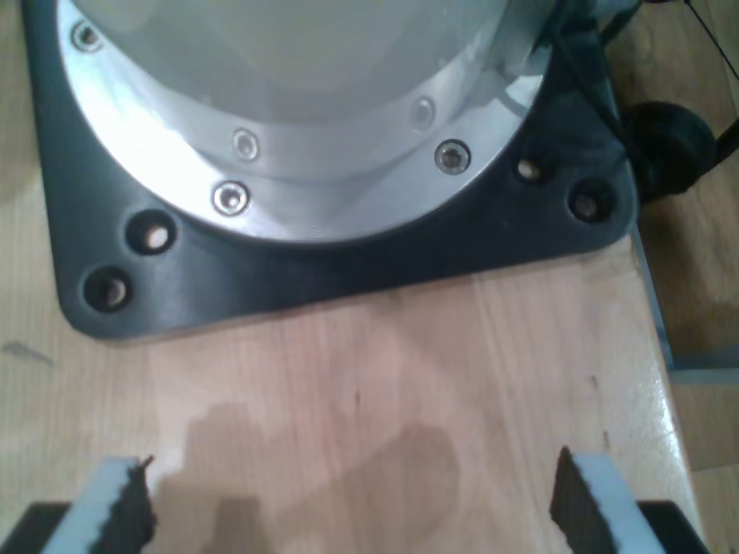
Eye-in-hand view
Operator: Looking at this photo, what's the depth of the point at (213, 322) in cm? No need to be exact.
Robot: Approx. 17 centimetres.
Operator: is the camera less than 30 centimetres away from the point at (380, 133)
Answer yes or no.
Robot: Yes.
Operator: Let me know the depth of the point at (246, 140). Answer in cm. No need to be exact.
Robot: Approx. 16 centimetres.
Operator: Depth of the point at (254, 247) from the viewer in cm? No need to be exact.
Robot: Approx. 17 centimetres.
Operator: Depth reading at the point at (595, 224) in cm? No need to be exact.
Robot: Approx. 18 centimetres.
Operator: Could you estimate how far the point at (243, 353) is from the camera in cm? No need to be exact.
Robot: Approx. 18 centimetres.
